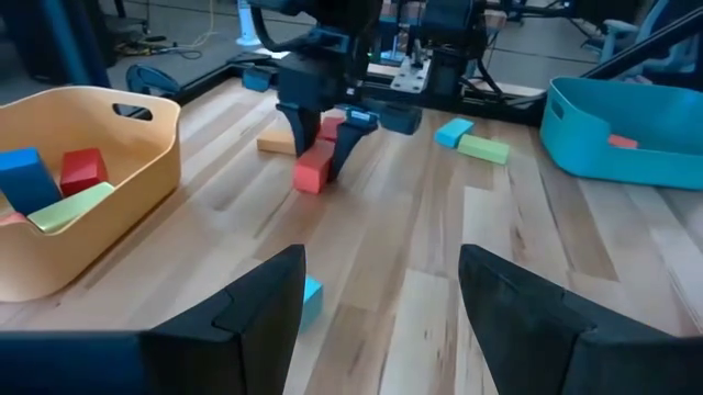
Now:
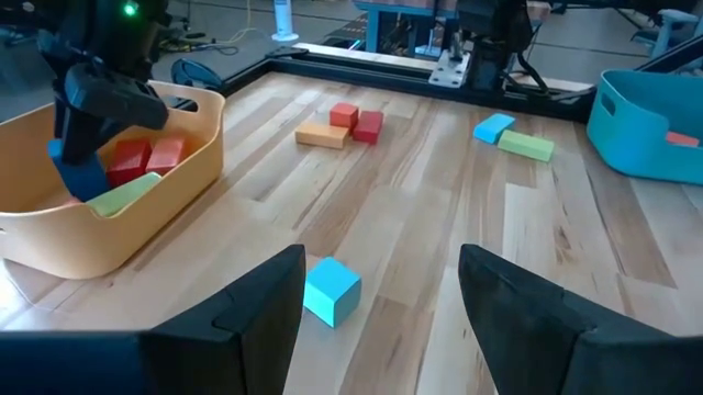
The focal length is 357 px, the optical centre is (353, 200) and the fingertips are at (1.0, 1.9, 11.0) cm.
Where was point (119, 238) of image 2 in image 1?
[66, 254]
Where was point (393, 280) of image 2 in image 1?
[355, 285]
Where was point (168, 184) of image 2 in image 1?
[123, 194]
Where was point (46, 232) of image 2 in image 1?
out of view
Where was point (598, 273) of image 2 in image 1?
[550, 270]
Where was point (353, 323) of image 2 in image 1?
[316, 329]
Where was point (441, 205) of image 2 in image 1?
[402, 210]
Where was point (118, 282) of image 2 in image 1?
[65, 301]
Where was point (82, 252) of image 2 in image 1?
[23, 272]
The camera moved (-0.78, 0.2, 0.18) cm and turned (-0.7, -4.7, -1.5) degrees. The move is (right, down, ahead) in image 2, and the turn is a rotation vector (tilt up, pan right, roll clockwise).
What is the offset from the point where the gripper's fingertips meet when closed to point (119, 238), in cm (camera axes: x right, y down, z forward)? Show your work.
Match in image 1: (66, 254)
Lens distortion: small
With the camera's turn undone = (66, 254) rotated by (0.7, 4.7, 1.5) degrees = (111, 240)
Parallax in x = 111 - 119 = -8 px, too small to triangulate
Depth by eye ≈ 26.7 cm
Right of the camera ≈ -17.8 cm
Down from the camera ≈ 2.9 cm
From the fingertips = (right, down, depth) - fingertips = (-17.8, 2.9, 26.7) - (1.0, 1.9, 11.0) = (-18.8, 1.0, 15.7) cm
Between the fingers? no
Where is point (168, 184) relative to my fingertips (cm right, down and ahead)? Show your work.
Match in image 1: (123, 194)
Lens distortion: small
With the camera's turn undone = (123, 194) rotated by (0.7, 4.7, 1.5) degrees = (163, 185)
Parallax in x = 163 - 168 = -5 px, too small to triangulate
Depth by eye ≈ 29.9 cm
Right of the camera = (x - centre x) * depth / focal length = (168 - 353) * 29.9 / 357 = -15.5 cm
Down from the camera = (y - centre y) * depth / focal length = (184 - 200) * 29.9 / 357 = -1.3 cm
From the fingertips = (right, down, depth) - fingertips = (-15.5, -1.3, 29.9) - (1.0, 1.9, 11.0) = (-16.5, -3.2, 18.9) cm
Between the fingers? no
